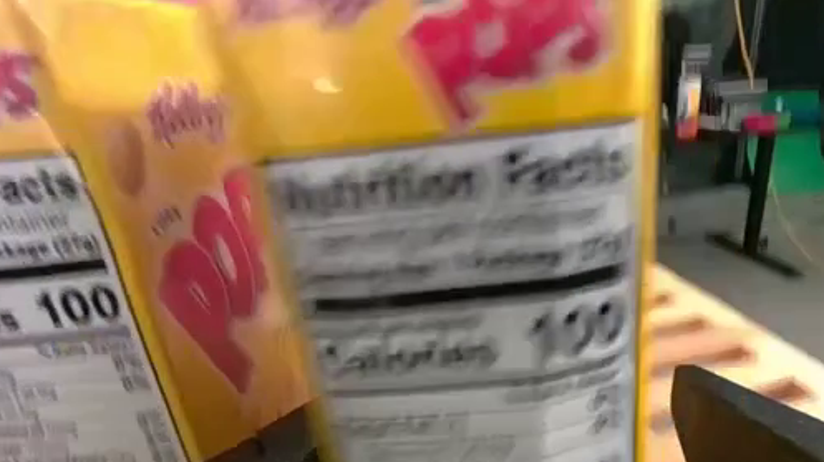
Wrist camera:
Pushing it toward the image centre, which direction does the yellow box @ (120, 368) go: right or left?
right
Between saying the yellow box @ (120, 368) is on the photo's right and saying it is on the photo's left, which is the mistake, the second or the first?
the first
